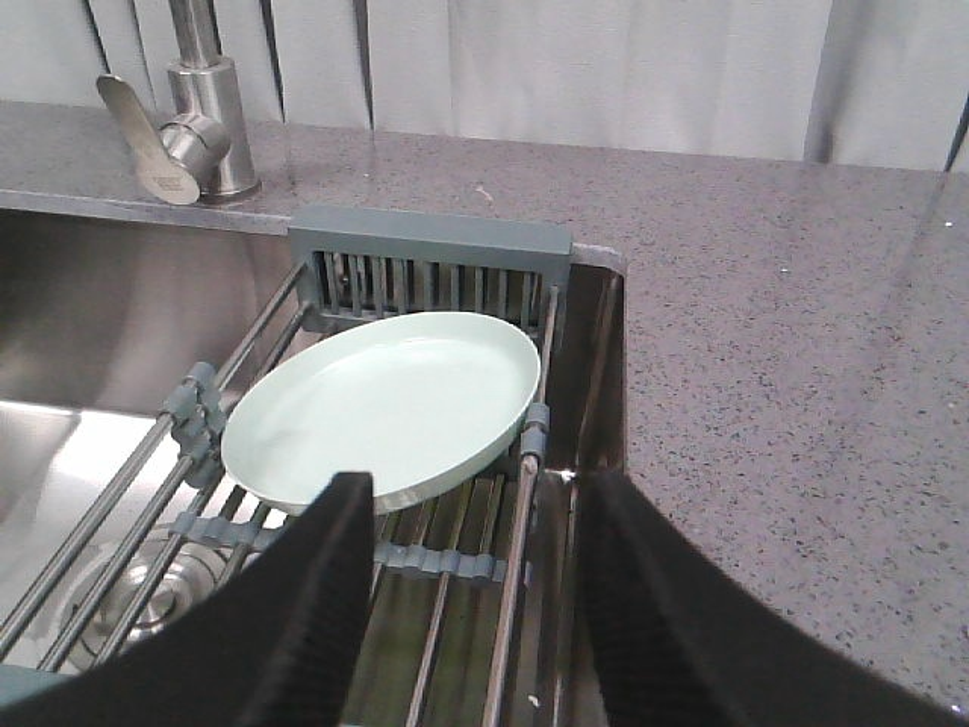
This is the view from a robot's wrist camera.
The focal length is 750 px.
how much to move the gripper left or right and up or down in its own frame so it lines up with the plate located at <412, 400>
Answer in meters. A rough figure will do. left by 0.04; down by 0.13
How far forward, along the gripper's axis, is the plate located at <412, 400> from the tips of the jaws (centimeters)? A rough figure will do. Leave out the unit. 30
